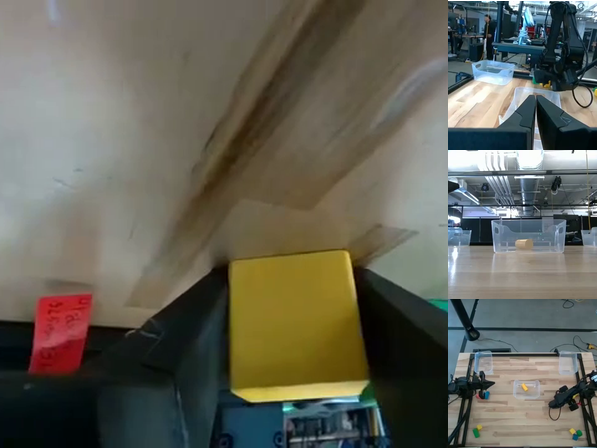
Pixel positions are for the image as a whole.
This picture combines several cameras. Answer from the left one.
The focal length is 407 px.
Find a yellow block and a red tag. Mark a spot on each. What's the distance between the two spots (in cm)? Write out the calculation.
Yellow block: pixel (296, 324), depth ≈ 9.1 cm
Red tag: pixel (60, 333), depth ≈ 11.8 cm
Difference in the image plane ≈ 6.8 cm
Depth difference = 11.8 - 9.1 = 2.7 cm
Total distance = √(difference in the image plane² + depth difference²) = √(6.8² + 2.7²) = 7.3 cm
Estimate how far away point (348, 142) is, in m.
0.070
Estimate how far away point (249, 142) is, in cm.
6.8
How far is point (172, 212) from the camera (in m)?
0.087
